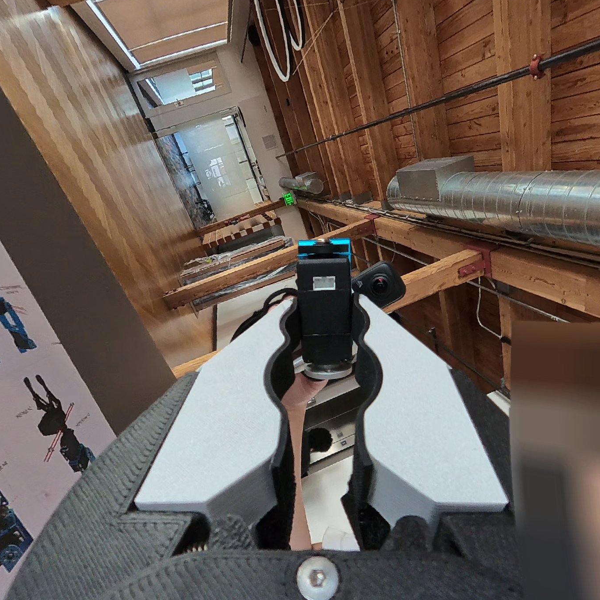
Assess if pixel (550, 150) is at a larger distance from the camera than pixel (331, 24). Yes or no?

No.

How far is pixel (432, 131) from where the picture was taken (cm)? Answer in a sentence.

The depth of pixel (432, 131) is 352 cm.

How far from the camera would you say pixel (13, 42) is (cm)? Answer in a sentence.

Measured from the camera, pixel (13, 42) is 360 cm away.

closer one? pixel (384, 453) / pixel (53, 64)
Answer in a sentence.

Of pixel (384, 453) and pixel (53, 64), the camera is closer to pixel (384, 453).

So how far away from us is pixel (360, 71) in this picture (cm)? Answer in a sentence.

Along the camera's viewing axis, pixel (360, 71) is 439 cm out.

